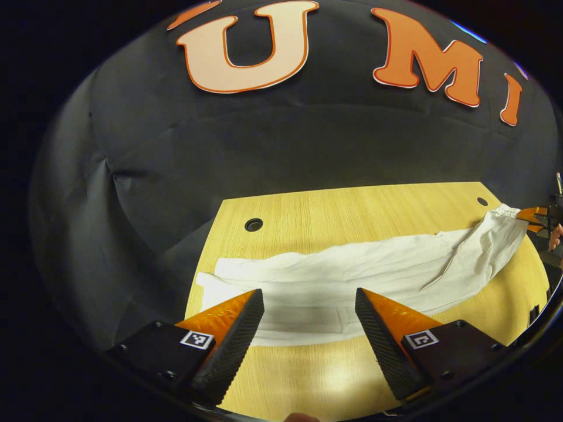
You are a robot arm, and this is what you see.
Input: In terms of distance from the camera, does the white trousers at (355, 278) exceed the surface at (407, 192)? Return a boolean.
Output: False
Input: Any idea how far the surface at (370, 132) is from the white trousers at (355, 278)? Answer in inches.
Output: 16.1 inches
Input: Tell me how far it is between the surface at (407, 192) and the surface at (240, 116). Answer in inches.
Output: That's roughly 23.4 inches.
Input: Tell me the distance from the camera to the surface at (370, 132). Answer in inches.
Output: 15.9 inches from the camera.
Input: Which lies at a shorter distance from the camera: the surface at (393, 111) or the surface at (450, 276)?
Output: The surface at (450, 276) is closer.
